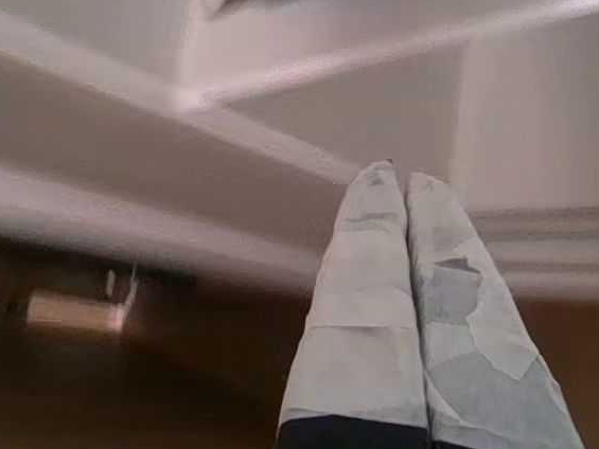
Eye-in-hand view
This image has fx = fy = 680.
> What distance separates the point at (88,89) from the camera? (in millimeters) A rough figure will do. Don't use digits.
five hundred ninety millimetres
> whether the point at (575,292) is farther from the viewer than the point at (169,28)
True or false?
true
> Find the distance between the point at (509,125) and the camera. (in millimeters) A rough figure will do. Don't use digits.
eight hundred seventy-one millimetres
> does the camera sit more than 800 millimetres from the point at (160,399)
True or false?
true
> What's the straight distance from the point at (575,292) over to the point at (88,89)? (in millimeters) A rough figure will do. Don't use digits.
five hundred sixty-five millimetres
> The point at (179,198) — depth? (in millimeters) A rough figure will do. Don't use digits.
six hundred fifty-seven millimetres
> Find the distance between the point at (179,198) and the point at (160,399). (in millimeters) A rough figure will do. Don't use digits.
five hundred sixteen millimetres
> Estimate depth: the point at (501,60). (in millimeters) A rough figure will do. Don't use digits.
eight hundred ninety-five millimetres
